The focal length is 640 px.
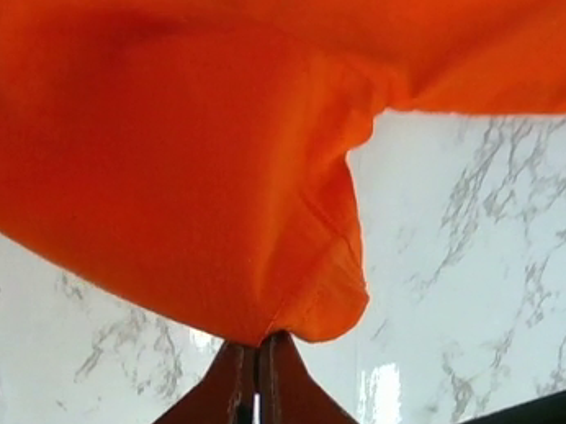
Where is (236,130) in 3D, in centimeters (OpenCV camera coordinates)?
(-1.7, -2.9, 23.3)

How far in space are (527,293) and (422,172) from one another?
11.3cm

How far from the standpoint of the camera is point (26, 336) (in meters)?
0.260

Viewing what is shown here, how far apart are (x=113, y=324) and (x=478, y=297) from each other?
0.200 metres

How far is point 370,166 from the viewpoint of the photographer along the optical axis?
30.3 centimetres

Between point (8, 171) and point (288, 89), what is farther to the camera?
point (288, 89)

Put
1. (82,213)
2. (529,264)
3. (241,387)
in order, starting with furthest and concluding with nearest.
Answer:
1. (529,264)
2. (82,213)
3. (241,387)

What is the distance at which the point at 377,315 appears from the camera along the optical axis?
0.331m

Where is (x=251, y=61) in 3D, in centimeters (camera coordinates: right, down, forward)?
(-1.2, -5.6, 24.5)

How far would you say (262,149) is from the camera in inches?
9.19

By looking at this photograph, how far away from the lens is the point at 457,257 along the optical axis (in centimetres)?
34.1

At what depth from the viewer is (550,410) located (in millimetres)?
414

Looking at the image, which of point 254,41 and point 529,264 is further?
point 529,264

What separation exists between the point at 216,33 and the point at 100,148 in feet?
0.205

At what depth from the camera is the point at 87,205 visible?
21.7 cm

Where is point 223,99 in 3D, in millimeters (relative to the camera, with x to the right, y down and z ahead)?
(-22, -41, 235)

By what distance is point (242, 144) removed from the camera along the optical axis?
0.232m

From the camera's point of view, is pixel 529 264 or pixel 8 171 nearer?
pixel 8 171

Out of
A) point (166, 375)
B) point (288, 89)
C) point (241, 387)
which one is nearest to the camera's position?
point (241, 387)

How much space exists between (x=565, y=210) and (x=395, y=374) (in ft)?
0.434

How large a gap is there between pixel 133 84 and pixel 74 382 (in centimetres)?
13.3

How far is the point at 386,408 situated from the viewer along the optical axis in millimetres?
354

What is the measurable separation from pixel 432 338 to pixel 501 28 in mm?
162
